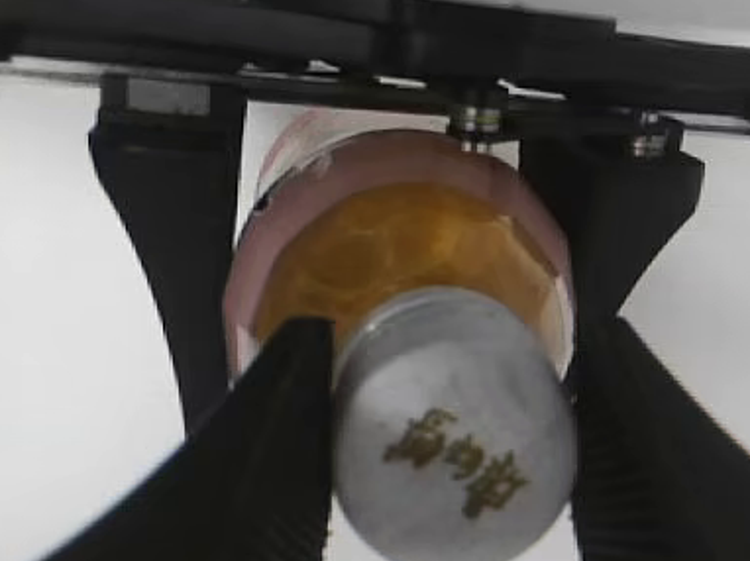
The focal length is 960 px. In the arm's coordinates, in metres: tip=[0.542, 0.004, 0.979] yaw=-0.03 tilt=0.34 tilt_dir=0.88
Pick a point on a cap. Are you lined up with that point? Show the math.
Cap: at (452, 440)
Where the gripper would land: (457, 395)
Gap right in the image ≈ -0.003 m
Gap up in the image ≈ -0.001 m
Image right, in the arm's axes = (cos(yaw), sin(yaw)) = (cos(-0.03), sin(-0.03)) = (1.000, -0.030)
Image up, in the arm's axes = (-sin(yaw), cos(yaw)) = (0.030, 1.000)
Move = gap right × image right + gap up × image up = -0.003 × (1.000, -0.030) + (-0.001) × (0.030, 1.000) = (-0.003, -0.001) m
New position = tip + move = (0.542, 0.004) + (-0.003, -0.001) = (0.539, 0.003) m
Distance to move = √((-0.003)² + (-0.001)²) = 0.003 m
Lined up (within 0.02 m)? 0.003 < 0.02, so yes
